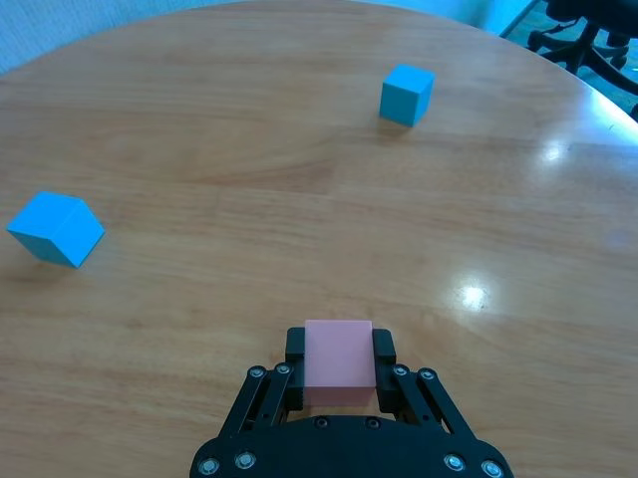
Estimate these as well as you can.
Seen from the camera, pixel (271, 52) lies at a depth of 38.1 cm.
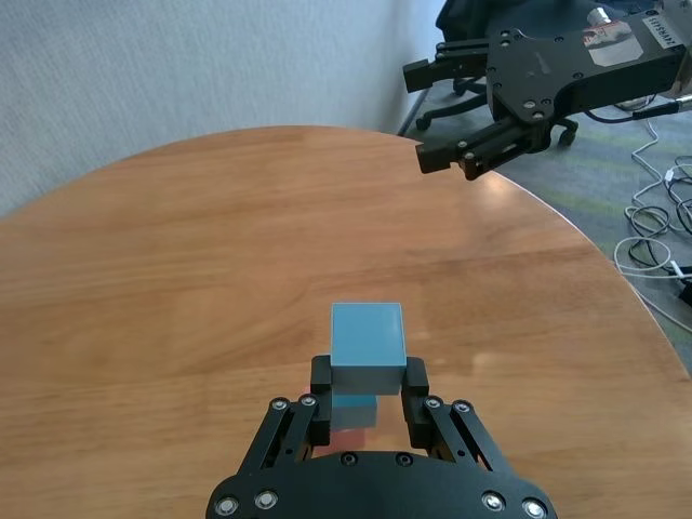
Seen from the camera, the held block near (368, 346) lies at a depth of 17.1 cm.
